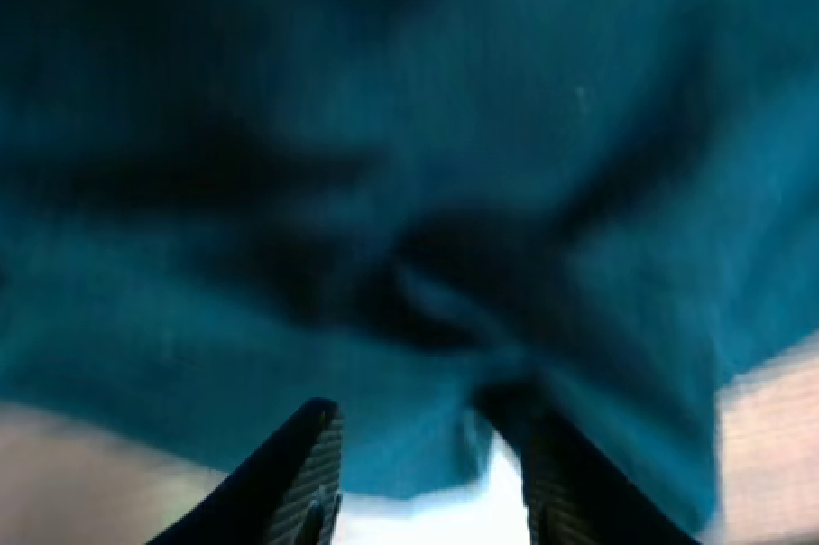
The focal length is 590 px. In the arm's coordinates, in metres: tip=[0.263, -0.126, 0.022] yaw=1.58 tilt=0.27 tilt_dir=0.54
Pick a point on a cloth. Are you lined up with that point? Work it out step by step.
Cloth: pixel (385, 154)
Where the gripper would land: (410, 283)
Gap right in the image ≈ -0.004 m
Gap up in the image ≈ 0.033 m
Image right, in the arm's axes = (cos(yaw), sin(yaw)) = (cos(1.58), sin(1.58)) = (-0.009, 1.000)
Image up, in the arm's axes = (-sin(yaw), cos(yaw)) = (-1.000, -0.009)
Move = gap right × image right + gap up × image up = -0.004 × (-0.009, 1.000) + 0.033 × (-1.000, -0.009) = (-0.033, -0.004) m
New position = tip + move = (0.263, -0.126) + (-0.033, -0.004) = (0.230, -0.130) m
Distance to move = √((-0.033)² + (-0.004)²) = 0.033 m
Lined up (within 0.02 m)? 0.033 ≥ 0.02, so no
